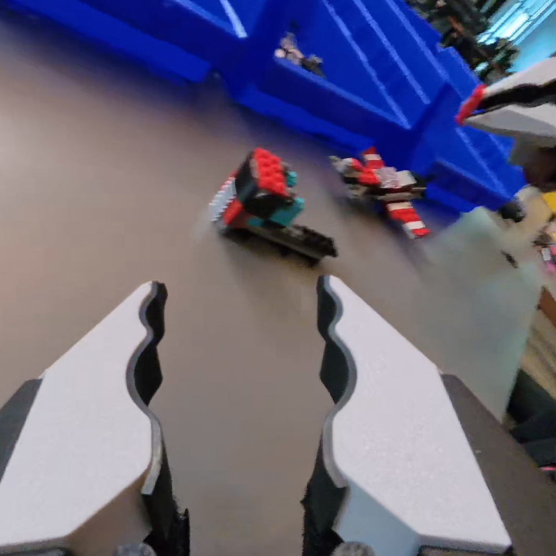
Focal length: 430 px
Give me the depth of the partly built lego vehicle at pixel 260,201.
The depth is 246 mm.

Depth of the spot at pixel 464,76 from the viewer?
682 mm or so.

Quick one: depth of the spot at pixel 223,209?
Depth: 259 mm.

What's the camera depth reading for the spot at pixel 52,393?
82 mm, roughly.

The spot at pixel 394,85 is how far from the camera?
About 500 mm.

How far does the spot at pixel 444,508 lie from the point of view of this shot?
It's about 65 mm away.

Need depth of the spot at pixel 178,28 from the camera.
Close to 299 mm.

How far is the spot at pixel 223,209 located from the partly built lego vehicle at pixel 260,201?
It comes to 26 mm.

